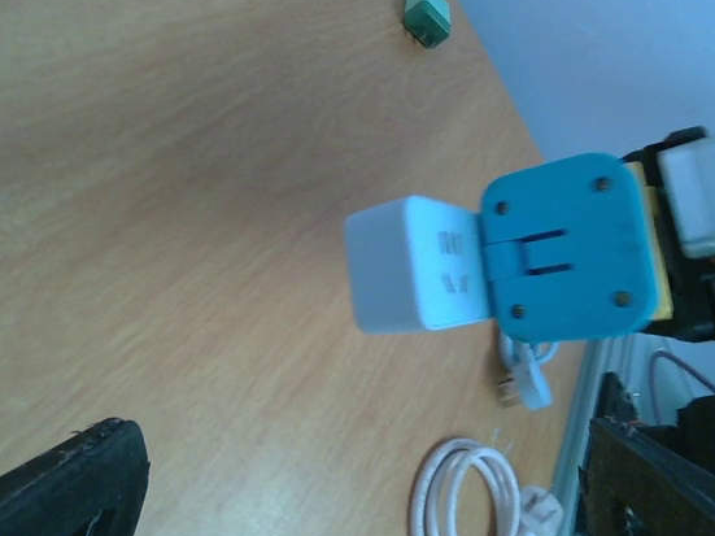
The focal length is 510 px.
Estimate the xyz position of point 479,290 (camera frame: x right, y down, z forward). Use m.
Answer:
(0.045, 0.008, 0.189)

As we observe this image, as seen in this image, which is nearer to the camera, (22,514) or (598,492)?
(22,514)

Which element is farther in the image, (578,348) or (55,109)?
(578,348)

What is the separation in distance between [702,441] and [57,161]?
0.509 m

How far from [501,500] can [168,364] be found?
0.263 metres

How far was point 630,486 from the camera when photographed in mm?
79

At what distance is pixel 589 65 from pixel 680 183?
1.583ft

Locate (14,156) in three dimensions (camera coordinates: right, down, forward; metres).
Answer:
(-0.142, -0.046, 0.209)

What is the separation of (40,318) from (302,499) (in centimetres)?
15.1

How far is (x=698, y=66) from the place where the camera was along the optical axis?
546 mm

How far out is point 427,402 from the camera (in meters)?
0.348

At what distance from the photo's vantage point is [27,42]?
0.225 m

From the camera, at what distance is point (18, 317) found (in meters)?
0.195

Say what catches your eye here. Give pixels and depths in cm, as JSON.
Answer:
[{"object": "plug", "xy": [415, 264], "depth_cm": 15.5}]

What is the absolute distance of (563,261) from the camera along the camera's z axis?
0.589 ft

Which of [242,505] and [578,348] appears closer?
[242,505]

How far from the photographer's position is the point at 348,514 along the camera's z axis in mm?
277

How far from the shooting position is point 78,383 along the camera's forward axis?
20.3 centimetres
